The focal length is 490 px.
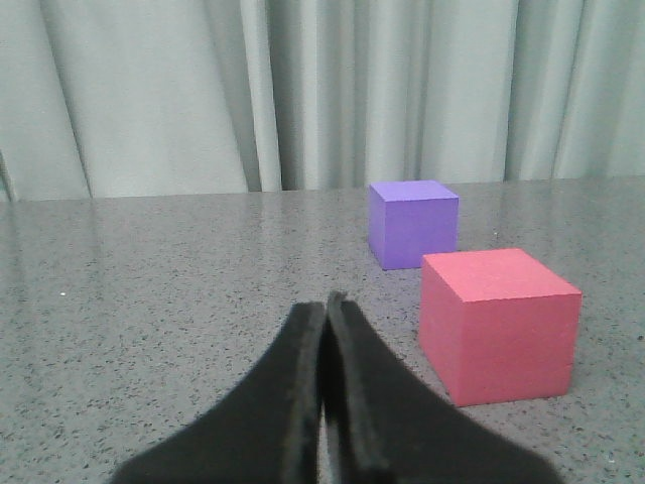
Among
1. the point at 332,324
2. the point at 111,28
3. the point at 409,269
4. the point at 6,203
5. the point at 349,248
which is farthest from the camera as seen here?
the point at 6,203

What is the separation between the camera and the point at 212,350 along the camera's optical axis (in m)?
0.299

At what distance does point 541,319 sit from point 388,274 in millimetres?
166

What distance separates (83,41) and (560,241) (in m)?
0.563

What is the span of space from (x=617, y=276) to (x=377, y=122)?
35.0 centimetres

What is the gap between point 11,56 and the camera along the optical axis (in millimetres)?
564

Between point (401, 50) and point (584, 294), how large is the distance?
0.385 metres

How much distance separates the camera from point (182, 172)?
0.638m

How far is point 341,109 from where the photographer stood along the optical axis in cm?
65.6

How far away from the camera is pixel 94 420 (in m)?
0.244

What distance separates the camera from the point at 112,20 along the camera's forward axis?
1.890 feet

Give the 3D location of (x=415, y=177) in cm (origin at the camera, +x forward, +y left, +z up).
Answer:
(70.9, -13.3, 6.0)

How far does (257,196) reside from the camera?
0.633m

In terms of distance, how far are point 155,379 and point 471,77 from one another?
0.540 metres

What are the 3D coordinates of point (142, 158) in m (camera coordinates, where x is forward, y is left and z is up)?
(0.630, 0.229, 0.077)

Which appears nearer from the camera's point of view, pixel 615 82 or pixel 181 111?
pixel 181 111

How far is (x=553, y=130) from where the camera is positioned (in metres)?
0.678

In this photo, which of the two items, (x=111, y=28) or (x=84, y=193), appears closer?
(x=111, y=28)

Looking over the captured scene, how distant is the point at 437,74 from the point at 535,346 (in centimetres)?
48.9

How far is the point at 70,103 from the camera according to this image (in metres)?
0.604

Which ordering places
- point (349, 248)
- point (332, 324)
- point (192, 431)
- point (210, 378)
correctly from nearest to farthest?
point (192, 431), point (332, 324), point (210, 378), point (349, 248)

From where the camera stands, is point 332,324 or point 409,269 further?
point 409,269

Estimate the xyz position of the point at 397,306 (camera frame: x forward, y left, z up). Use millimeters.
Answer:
(348, -52, -61)
